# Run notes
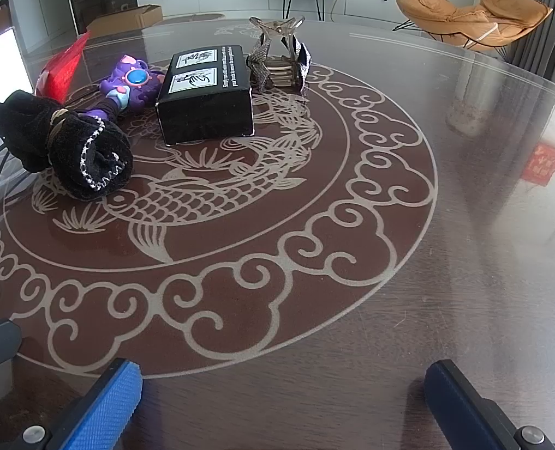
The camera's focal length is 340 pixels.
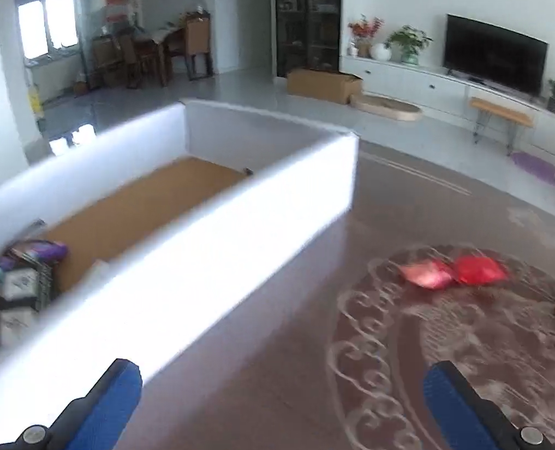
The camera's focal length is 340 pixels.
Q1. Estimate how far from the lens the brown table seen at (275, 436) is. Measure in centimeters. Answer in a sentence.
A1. The range from the camera to the brown table seen at (275, 436) is 17.8cm.

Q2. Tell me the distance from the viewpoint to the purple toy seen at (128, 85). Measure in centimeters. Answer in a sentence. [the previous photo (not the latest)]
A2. The range from the camera to the purple toy seen at (128, 85) is 22.6cm.

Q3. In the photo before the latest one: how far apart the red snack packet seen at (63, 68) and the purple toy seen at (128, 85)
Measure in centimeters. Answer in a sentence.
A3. The 3D distance between the red snack packet seen at (63, 68) and the purple toy seen at (128, 85) comes to 6.2cm.

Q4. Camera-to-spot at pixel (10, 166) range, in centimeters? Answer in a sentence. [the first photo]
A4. The z-distance from the camera to the spot at pixel (10, 166) is 21.2cm.

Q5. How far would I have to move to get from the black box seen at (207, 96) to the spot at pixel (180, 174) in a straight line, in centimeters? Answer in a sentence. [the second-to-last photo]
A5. Between the black box seen at (207, 96) and the spot at pixel (180, 174), the distance is 4.9cm.

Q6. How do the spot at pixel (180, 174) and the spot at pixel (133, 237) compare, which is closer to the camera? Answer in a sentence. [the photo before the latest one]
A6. Looking at the spot at pixel (180, 174) and the spot at pixel (133, 237), what sits nearer the lens is the spot at pixel (133, 237).

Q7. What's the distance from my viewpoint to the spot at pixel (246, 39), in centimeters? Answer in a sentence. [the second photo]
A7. The distance between the lens and the spot at pixel (246, 39) is 413.7cm.

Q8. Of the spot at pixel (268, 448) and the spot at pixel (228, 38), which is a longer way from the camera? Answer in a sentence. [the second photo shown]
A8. Comparing the spot at pixel (268, 448) with the spot at pixel (228, 38), the object at greater depth is the spot at pixel (228, 38).

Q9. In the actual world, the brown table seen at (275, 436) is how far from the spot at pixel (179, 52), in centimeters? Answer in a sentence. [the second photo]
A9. Measured in 3D, the distance from the brown table seen at (275, 436) to the spot at pixel (179, 52) is 450.7cm.

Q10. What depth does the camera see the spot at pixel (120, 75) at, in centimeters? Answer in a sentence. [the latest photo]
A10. The camera depth at the spot at pixel (120, 75) is 408.3cm.

